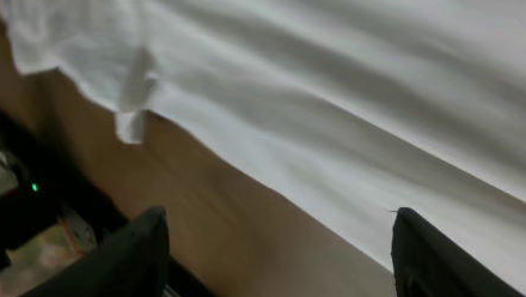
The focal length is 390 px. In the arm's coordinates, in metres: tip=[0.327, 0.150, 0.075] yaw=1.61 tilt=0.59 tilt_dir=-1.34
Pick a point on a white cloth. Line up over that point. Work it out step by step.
White cloth: pixel (392, 35)
Spot straight below the gripper: (389, 103)
Gap right in the picture ≈ -0.003 m
Gap up in the picture ≈ 0.026 m
Picture right, in the arm's axes = (cos(yaw), sin(yaw)) = (cos(1.61), sin(1.61)) = (-0.039, 0.999)
Picture up, in the arm's axes = (-sin(yaw), cos(yaw)) = (-0.999, -0.039)
Move = gap right × picture right + gap up × picture up = -0.003 × (-0.039, 0.999) + 0.026 × (-0.999, -0.039) = (-0.026, -0.004) m
Goal = tip + move = (0.327, 0.150) + (-0.026, -0.004) = (0.301, 0.146) m
Distance to move = √((-0.026)² + (-0.004)²) = 0.026 m
Lined up to begin with (within 0.02 m)? 0.026 ≥ 0.02, so no
